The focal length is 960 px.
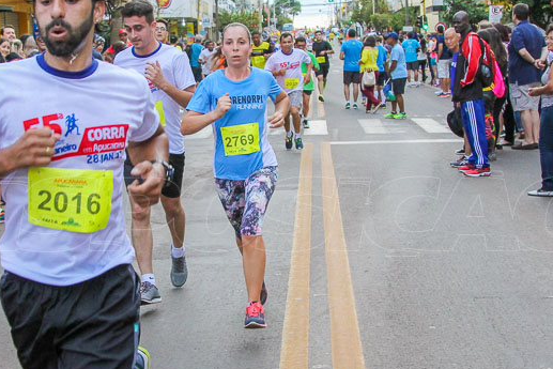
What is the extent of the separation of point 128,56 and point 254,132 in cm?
131

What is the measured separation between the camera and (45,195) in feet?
10.2

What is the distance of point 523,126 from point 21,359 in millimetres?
13014

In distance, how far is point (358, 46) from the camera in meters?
23.1

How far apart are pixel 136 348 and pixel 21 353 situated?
39 cm

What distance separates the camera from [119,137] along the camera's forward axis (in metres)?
3.25

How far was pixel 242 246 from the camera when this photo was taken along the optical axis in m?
6.15

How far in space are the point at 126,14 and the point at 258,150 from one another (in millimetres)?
1470

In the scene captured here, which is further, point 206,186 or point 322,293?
point 206,186

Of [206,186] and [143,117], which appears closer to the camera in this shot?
[143,117]

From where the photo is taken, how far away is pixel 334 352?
219 inches

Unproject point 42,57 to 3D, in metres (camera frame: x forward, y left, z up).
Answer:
(3.18, 0.79, 0.43)

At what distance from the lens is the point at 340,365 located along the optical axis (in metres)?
5.32

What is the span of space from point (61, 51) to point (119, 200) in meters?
0.57

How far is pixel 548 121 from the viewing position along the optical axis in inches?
416

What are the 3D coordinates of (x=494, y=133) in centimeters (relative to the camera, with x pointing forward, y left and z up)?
(1439, -317, 75)

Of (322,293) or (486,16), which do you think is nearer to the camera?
(322,293)

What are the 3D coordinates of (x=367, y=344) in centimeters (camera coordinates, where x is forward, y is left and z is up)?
(568, -52, -93)

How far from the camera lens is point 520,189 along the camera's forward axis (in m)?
11.5

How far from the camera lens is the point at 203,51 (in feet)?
114

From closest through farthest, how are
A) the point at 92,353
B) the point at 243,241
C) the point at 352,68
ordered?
the point at 92,353
the point at 243,241
the point at 352,68

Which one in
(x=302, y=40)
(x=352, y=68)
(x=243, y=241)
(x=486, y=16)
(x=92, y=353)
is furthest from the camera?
(x=486, y=16)

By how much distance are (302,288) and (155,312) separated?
1162 millimetres
